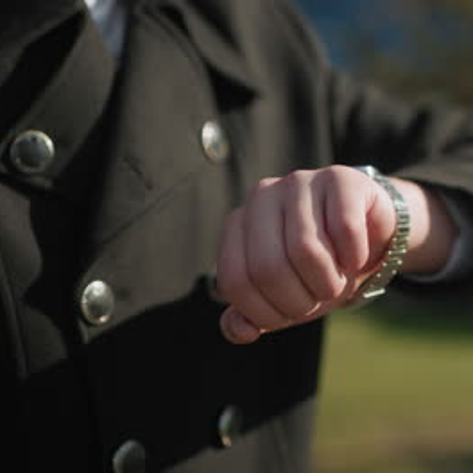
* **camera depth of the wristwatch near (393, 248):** 70 centimetres
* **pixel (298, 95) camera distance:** 87 centimetres
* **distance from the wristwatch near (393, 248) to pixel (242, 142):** 16 centimetres
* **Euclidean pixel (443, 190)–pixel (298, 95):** 14 centimetres
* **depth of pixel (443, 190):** 78 centimetres
